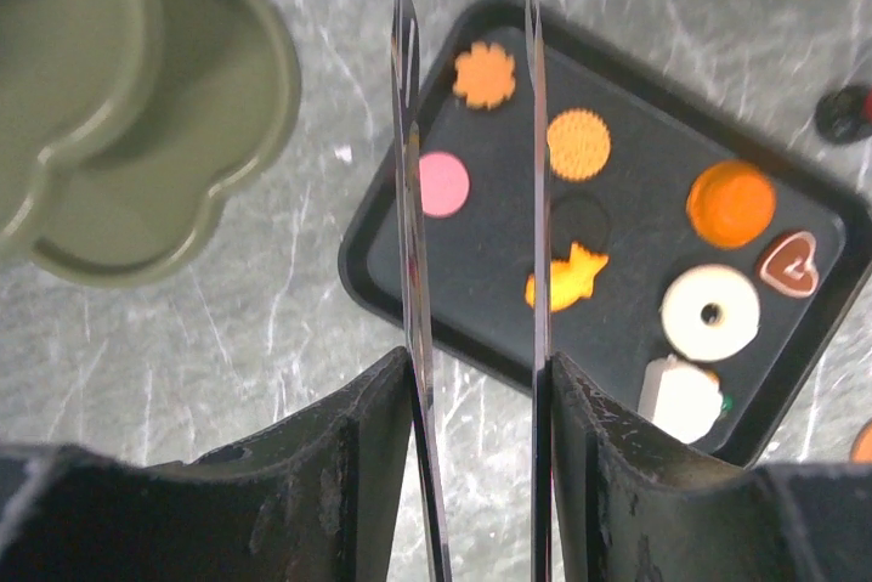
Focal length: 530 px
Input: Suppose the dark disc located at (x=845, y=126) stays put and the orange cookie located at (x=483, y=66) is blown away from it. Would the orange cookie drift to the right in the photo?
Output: no
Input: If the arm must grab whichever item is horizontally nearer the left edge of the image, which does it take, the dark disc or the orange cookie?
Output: the orange cookie
